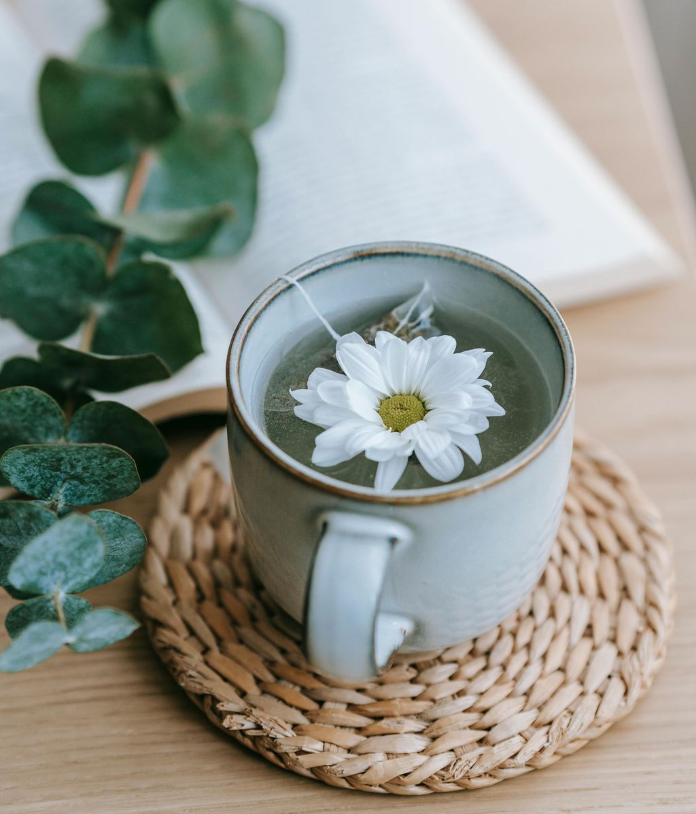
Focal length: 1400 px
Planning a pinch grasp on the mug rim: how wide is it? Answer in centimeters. Something like 8.8 cm.
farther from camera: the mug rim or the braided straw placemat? The braided straw placemat is more distant.
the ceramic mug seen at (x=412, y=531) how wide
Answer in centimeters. I'd put it at 8.4 cm.
